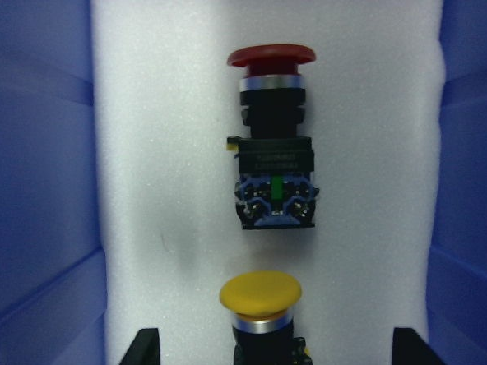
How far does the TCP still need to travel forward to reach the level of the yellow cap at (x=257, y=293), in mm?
15
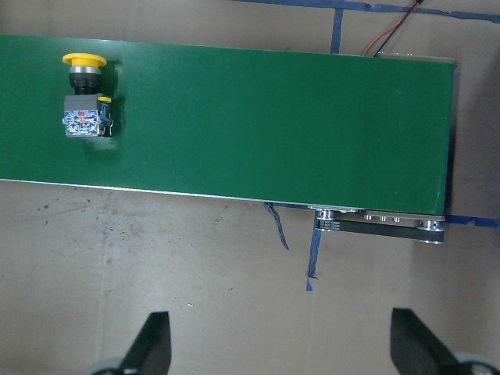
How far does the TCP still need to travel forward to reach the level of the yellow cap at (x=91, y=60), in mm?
214
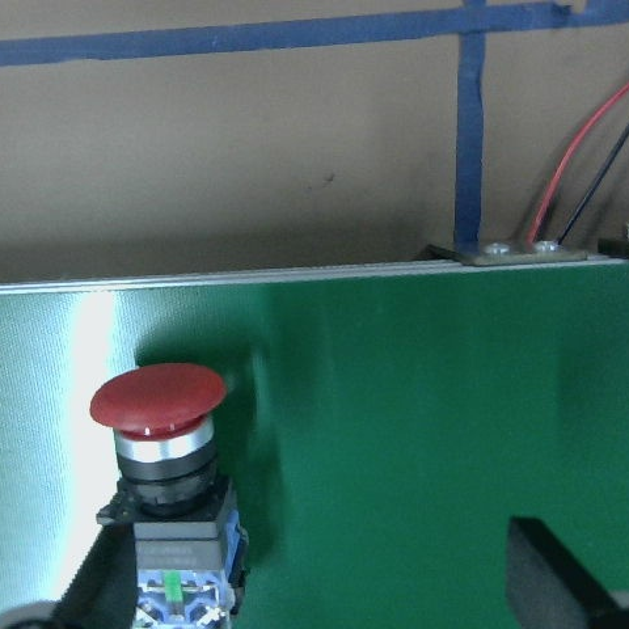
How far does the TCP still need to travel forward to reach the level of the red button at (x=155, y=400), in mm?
12
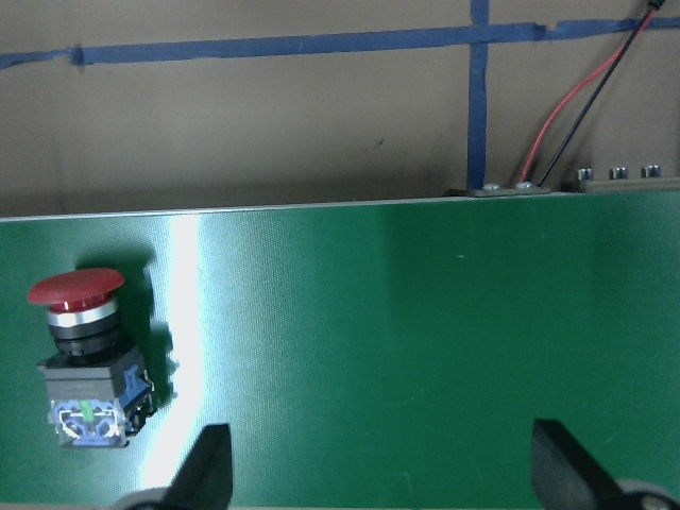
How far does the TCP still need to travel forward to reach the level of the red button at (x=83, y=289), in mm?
62
